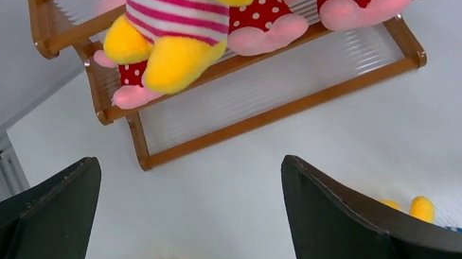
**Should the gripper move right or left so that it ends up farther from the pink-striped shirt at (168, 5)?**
right

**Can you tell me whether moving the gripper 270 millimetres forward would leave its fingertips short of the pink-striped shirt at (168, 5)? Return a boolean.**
false

